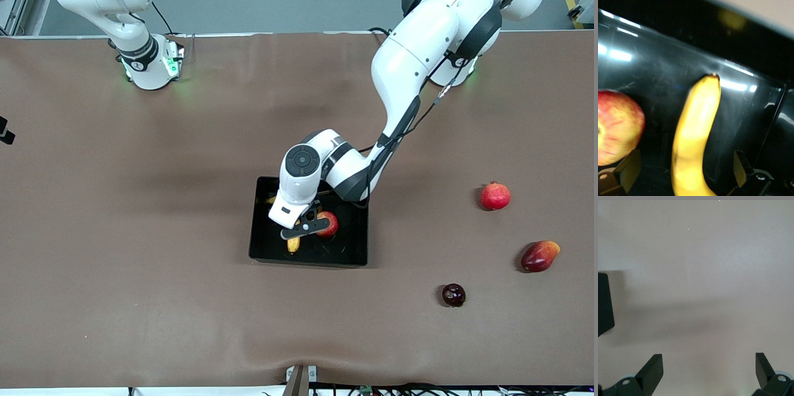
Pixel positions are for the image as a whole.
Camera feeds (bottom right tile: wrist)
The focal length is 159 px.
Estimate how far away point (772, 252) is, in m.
0.592
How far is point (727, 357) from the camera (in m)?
0.662
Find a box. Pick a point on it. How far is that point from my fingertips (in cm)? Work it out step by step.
Where the fingertips would meet: at (709, 356), depth ≈ 16.4 cm
Box: at (601, 304), depth ≈ 56.9 cm
Ahead = object depth - fingertip depth = 56.9 - 16.4 = 40.5 cm
Right of the fingertips ≈ -42.2 cm
Down from the fingertips ≈ -3.8 cm
Distance = √(ahead² + right² + down²) = √(40.5² + (-42.2)² + (-3.8)²) = 58.6 cm
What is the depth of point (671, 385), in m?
0.690
